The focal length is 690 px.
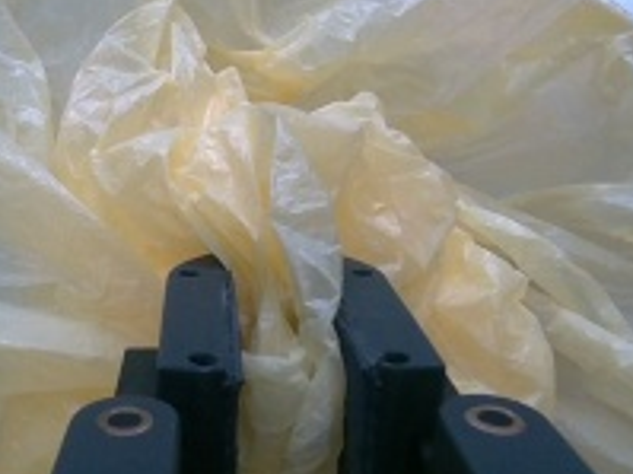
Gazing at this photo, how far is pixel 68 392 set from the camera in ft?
0.443

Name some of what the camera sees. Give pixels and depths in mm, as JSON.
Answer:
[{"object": "puffed-up bag", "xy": [17, 205], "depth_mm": 154}]

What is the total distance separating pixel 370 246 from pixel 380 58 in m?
0.070

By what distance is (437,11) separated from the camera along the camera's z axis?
0.651ft

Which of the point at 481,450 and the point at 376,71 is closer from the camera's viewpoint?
the point at 481,450

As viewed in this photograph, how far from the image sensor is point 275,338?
10.6 cm

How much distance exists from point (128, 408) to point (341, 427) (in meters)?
0.031

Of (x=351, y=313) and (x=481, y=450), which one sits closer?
(x=481, y=450)

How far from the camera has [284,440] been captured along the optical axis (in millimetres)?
93

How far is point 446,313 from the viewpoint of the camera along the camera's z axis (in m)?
0.150

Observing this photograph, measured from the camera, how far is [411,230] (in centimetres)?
15.1

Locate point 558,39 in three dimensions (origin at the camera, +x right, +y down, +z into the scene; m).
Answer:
(0.065, -0.054, 0.204)

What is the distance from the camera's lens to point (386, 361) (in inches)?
3.41

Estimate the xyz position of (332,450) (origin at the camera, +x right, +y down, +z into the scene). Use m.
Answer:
(0.002, 0.029, 0.094)

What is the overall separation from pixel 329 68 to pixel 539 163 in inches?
2.46

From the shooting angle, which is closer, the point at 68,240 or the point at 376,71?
the point at 68,240

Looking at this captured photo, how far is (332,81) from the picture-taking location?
7.63 inches

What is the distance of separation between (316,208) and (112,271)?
0.174 ft
